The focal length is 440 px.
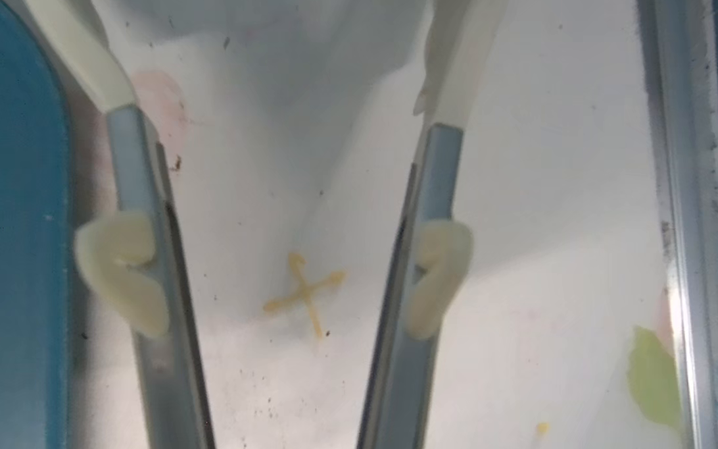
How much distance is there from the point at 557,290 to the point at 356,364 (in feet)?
0.23

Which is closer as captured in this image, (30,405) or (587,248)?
(30,405)

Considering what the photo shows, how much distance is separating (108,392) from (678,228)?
19.4 cm

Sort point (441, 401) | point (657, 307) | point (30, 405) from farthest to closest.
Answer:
point (657, 307), point (441, 401), point (30, 405)

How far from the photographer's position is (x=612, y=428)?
0.17 meters

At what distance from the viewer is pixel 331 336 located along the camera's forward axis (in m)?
0.14

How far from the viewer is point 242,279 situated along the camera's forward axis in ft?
0.42

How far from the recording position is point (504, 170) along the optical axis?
0.15 metres

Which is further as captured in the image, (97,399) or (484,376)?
(484,376)

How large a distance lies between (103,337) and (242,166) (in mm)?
62

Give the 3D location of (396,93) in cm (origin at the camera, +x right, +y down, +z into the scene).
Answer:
(0.9, -3.4, 13.9)

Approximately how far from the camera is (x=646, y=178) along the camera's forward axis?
6.55 inches

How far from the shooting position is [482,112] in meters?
0.15

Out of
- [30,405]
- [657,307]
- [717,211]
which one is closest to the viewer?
[30,405]

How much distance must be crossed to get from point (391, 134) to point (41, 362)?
0.390 ft

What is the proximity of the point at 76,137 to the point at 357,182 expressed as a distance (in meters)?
0.08

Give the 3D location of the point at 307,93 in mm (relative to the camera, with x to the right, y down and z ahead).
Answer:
(-16, -34, 131)

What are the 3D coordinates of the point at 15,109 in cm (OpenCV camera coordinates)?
(-8.8, -2.8, 10.4)

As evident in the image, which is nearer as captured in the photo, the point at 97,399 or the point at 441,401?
the point at 97,399

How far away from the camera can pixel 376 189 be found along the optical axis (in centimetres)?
13.9

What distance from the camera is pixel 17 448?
0.11 meters

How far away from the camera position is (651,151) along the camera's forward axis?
16.6cm

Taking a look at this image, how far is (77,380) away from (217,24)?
0.339 ft
